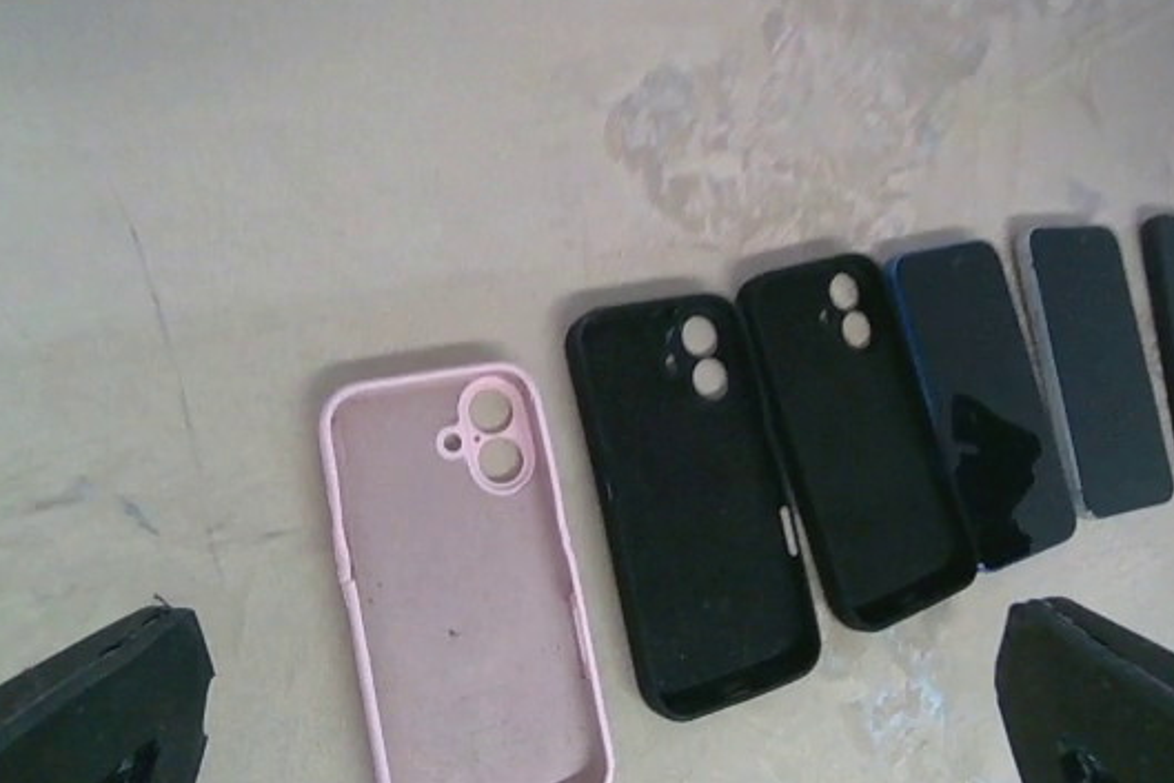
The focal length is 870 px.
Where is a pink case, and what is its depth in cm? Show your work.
Pixel: (480, 686)
Edge pixels: (354, 632), (578, 591)
Apparent size = sqrt((578 - 354)**2 + (632 - 591)**2) = 228 px
Physical size ~ 7.8 cm
Distance = focal length * physical size / apparent size = 870 * 7.8 / 228 = 29.8 cm
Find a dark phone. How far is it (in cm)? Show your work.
Pixel: (953, 291)
Edge pixels: (938, 250), (1030, 553)
Apparent size = sqrt((1030 - 938)**2 + (553 - 250)**2) = 317 px
Physical size ~ 14.4 cm
Distance = focal length * physical size / apparent size = 870 * 14.4 / 317 = 39.5 cm
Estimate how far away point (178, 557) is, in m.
0.260
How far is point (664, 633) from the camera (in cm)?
31.3
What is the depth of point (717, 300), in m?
0.349
